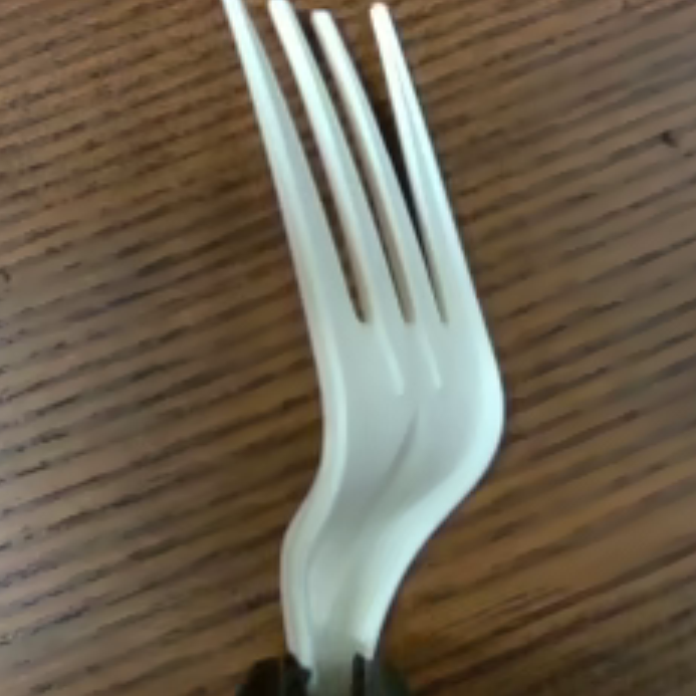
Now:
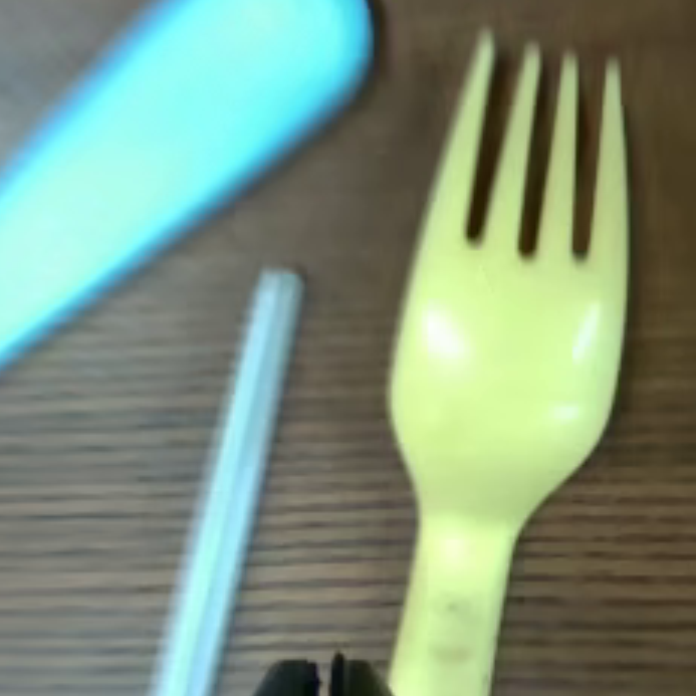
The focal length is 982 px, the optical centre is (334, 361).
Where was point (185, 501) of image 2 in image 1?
out of view
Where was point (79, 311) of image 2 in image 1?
out of view
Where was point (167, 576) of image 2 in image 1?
out of view
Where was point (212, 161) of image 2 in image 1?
out of view
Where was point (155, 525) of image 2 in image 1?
out of view
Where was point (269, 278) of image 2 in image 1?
out of view
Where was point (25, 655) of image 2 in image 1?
out of view
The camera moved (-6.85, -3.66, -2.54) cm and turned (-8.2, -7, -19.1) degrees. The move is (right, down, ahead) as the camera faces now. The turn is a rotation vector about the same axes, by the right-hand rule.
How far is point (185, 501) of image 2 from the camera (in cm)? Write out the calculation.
Same point in image 1: out of view, so can't triangulate
Depth by eye ≈ 13.1 cm
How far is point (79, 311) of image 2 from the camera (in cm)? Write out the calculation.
Same point in image 1: out of view, so can't triangulate
Depth by eye ≈ 12.9 cm
